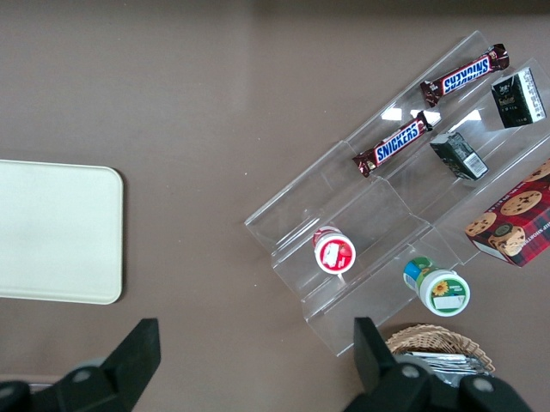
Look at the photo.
front-most of the point at (x=379, y=61), the point at (x=397, y=264) - the point at (x=397, y=264)
direct distance the point at (x=280, y=231)–the point at (x=113, y=263) - 31.0 centimeters
viewer distance to the point at (x=113, y=263) - 62.2 centimeters
the point at (x=252, y=24) camera distance - 56.9 centimeters
the point at (x=280, y=231) camera range - 60.4 centimeters
the point at (x=257, y=57) distance from viewpoint - 57.4 centimeters
